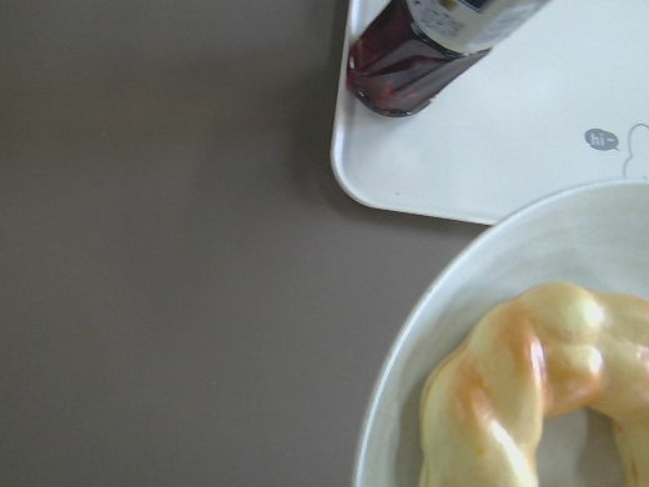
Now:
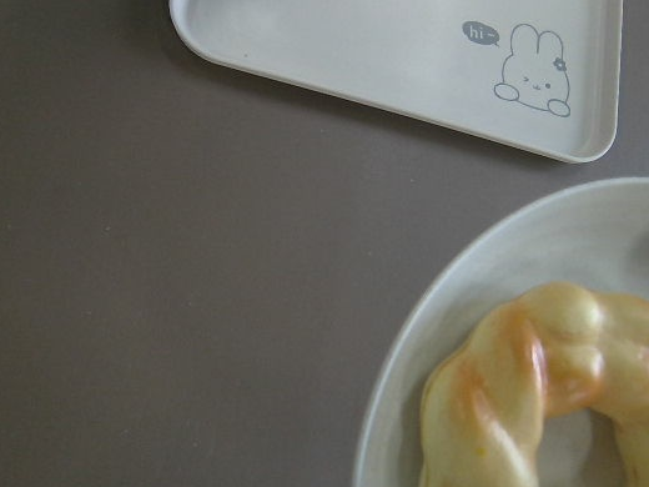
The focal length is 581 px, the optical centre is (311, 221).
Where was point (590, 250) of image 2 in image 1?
hidden
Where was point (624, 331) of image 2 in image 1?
moved
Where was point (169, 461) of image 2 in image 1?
out of view
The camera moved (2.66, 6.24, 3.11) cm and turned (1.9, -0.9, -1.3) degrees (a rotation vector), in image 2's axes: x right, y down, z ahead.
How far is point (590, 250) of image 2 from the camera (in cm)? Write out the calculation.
Match in image 1: hidden, so can't triangulate
Estimated depth ≈ 19.4 cm
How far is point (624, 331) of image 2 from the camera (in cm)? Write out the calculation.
Match in image 1: it moved, so can't triangulate
Estimated depth ≈ 17.2 cm
